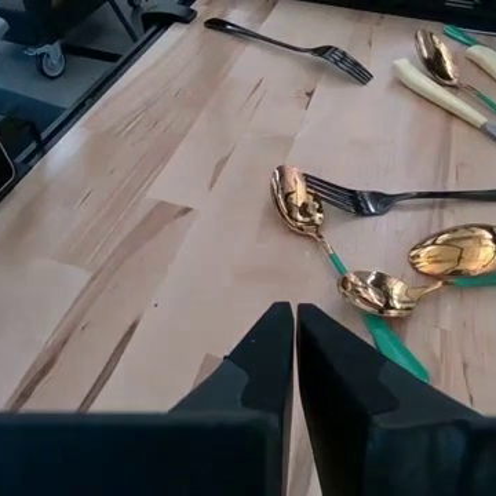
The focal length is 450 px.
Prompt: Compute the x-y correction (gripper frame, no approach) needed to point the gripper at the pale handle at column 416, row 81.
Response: Right 14.4 centimetres and up 5.3 centimetres.

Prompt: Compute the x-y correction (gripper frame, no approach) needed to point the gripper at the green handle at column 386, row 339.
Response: Right 6.4 centimetres and down 8.4 centimetres.

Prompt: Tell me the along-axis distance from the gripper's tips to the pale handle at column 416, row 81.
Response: ~36.1 centimetres.

